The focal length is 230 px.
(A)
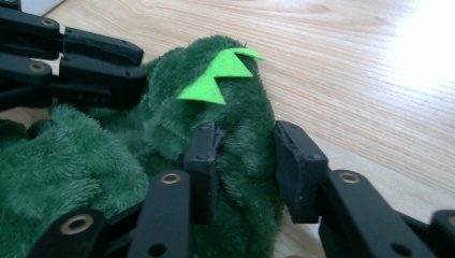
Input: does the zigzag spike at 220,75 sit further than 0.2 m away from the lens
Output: no
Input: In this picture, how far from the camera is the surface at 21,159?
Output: About 0.081 m from the camera.
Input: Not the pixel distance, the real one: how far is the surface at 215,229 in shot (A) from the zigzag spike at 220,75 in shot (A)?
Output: Just about 0.058 m.
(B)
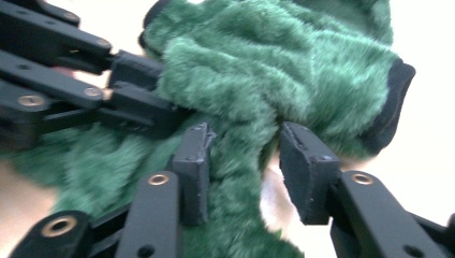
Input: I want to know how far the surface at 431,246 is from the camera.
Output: 0.045 m or so.
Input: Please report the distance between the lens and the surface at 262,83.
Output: Roughly 0.109 m.
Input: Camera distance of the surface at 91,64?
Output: The depth is 0.131 m.
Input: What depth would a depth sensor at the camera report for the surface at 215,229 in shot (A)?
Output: I'd estimate 0.076 m.
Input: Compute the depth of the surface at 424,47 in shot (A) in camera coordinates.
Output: 0.130 m, roughly.
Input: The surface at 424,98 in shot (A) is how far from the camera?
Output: Somewhere near 0.115 m.
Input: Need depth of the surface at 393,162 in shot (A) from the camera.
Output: It's 0.103 m away.
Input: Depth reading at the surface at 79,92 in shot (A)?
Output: Depth: 0.093 m.
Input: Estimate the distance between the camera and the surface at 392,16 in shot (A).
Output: Depth: 0.145 m.
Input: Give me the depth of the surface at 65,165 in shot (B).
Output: I'd say 0.131 m.
